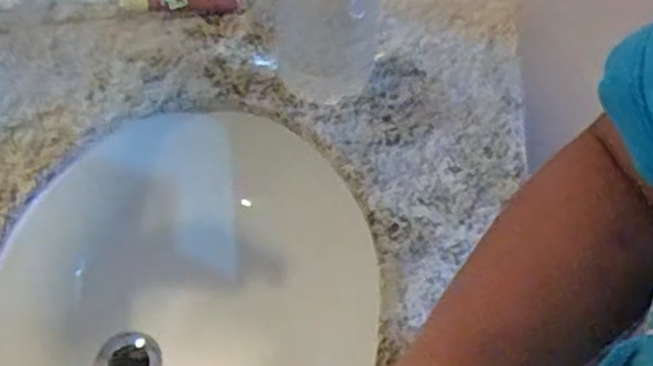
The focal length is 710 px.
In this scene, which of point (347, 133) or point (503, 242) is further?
point (347, 133)

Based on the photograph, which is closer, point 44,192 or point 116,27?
point 44,192

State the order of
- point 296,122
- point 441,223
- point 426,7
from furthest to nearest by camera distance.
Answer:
point 426,7 > point 296,122 > point 441,223

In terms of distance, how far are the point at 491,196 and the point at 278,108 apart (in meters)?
0.216

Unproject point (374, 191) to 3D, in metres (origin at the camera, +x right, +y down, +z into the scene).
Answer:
(0.043, 0.007, 0.626)

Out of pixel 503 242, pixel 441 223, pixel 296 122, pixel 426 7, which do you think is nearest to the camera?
pixel 503 242

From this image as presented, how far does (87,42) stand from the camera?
724 mm

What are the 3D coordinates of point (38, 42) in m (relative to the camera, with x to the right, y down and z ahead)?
(-0.290, -0.142, 0.718)

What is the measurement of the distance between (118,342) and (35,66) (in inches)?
11.18

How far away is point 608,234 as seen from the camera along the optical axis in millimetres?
344

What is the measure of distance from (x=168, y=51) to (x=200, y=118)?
78mm

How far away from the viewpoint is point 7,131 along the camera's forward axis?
657 millimetres

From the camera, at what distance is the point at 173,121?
27.30 inches

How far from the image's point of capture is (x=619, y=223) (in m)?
0.347

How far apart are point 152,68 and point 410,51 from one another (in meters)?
0.259

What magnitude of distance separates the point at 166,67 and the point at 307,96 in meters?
0.145

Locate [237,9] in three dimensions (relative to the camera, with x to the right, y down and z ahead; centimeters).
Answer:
(-9.2, -18.1, 74.2)

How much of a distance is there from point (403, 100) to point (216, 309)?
27.2 centimetres

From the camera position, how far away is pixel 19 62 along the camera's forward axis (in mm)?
701

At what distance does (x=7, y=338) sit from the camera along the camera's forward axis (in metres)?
0.673

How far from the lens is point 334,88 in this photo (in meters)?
0.673

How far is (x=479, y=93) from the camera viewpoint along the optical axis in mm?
697

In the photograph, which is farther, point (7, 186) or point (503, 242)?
point (7, 186)
